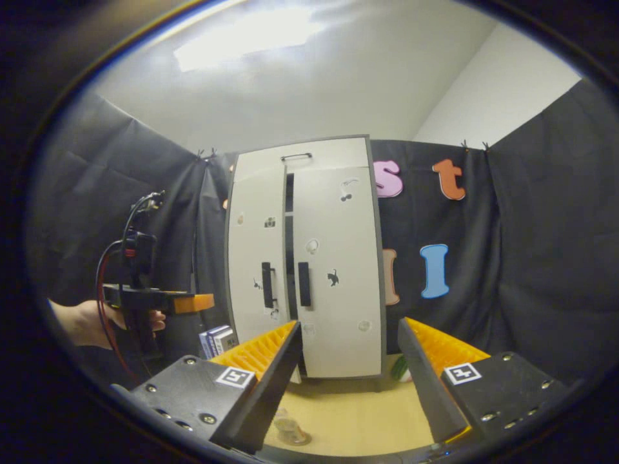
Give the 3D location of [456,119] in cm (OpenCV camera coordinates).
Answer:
(123.7, -117.6, 122.8)

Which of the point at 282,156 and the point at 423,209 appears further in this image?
the point at 423,209

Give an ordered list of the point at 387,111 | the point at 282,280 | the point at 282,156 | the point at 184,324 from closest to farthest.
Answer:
the point at 282,280 → the point at 282,156 → the point at 184,324 → the point at 387,111

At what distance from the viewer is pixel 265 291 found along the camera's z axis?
58.5 centimetres

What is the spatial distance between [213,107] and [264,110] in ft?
1.954

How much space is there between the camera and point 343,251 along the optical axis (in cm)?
61.9

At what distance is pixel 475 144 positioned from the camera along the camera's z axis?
99.7 cm

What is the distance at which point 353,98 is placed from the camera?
170.5 cm

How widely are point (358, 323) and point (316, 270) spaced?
23.0 centimetres

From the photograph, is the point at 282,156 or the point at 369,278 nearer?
the point at 369,278

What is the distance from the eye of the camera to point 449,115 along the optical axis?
1325mm

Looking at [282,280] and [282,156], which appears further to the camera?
[282,156]

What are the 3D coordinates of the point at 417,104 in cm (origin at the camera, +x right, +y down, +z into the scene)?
(108.5, -162.2, 162.0)

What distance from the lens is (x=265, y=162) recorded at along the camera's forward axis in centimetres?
74.8

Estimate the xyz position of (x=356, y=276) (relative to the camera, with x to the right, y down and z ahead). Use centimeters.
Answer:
(13.9, 15.4, 59.9)

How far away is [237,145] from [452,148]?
8.250 feet

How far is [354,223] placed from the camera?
2.052 feet

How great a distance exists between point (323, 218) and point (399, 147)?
0.779 meters

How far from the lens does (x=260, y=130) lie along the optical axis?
2226mm

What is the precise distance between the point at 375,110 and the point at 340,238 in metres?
2.081

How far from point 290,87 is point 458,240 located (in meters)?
2.059

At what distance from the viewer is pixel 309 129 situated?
2.260 m

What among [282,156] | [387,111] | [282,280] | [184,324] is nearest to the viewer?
[282,280]
